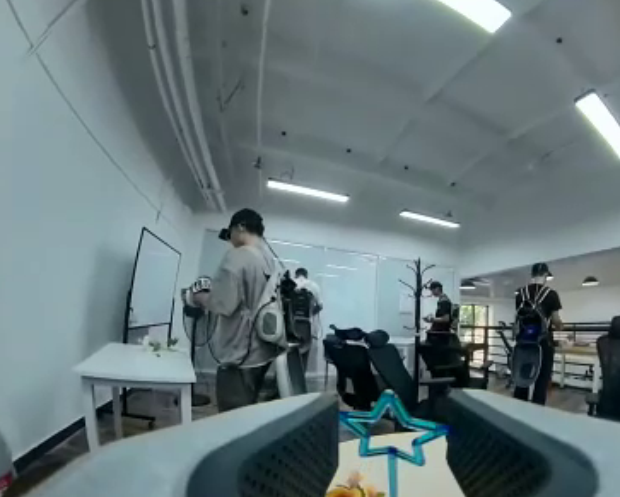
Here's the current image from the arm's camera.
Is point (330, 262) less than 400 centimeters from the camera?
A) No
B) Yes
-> A) No
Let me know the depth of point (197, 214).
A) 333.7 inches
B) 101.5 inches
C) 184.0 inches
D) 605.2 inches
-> C) 184.0 inches
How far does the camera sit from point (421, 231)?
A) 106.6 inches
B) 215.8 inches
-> B) 215.8 inches
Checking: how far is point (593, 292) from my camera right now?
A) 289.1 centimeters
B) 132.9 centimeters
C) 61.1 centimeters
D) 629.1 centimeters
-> A) 289.1 centimeters
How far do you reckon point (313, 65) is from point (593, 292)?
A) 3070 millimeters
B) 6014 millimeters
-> B) 6014 millimeters
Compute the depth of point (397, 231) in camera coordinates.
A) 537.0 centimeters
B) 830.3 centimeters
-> A) 537.0 centimeters
